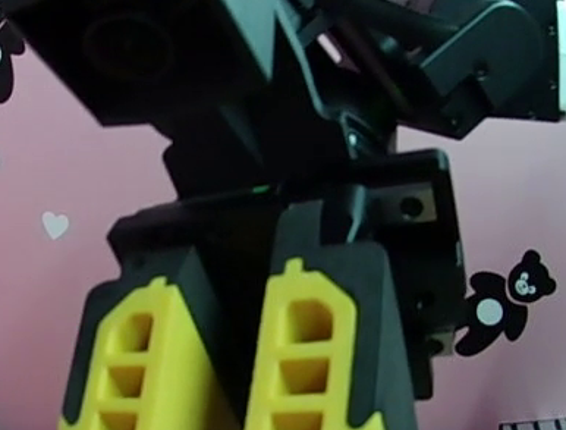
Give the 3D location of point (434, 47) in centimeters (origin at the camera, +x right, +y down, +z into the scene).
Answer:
(5.5, -6.0, 20.6)

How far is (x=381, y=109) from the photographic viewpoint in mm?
227

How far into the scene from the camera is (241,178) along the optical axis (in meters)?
0.17

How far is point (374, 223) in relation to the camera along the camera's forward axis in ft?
0.49

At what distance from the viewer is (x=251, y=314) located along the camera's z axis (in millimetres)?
158

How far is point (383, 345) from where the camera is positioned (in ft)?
0.37

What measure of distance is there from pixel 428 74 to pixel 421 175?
0.07 m

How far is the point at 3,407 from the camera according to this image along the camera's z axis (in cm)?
78.9

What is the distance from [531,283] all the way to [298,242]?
584 millimetres

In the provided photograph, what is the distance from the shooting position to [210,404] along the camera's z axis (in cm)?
13.6

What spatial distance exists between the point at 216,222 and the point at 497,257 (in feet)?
1.80

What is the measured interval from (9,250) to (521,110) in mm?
662

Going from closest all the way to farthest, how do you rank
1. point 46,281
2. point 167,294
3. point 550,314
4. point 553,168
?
1. point 167,294
2. point 553,168
3. point 550,314
4. point 46,281

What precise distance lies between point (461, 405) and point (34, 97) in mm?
619

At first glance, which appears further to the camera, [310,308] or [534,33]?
[534,33]

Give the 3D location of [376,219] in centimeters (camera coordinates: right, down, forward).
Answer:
(2.3, 0.1, 15.0)

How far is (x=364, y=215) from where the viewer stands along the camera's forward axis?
0.476 ft

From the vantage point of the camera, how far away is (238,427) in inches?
5.77

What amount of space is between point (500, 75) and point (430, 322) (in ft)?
0.35

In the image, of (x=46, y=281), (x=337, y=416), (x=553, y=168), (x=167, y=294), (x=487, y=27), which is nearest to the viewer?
(x=337, y=416)

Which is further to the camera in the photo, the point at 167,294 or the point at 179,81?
the point at 167,294

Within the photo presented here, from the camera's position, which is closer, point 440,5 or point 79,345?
point 79,345

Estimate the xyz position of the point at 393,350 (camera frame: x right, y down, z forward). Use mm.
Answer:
(22, 25, 117)
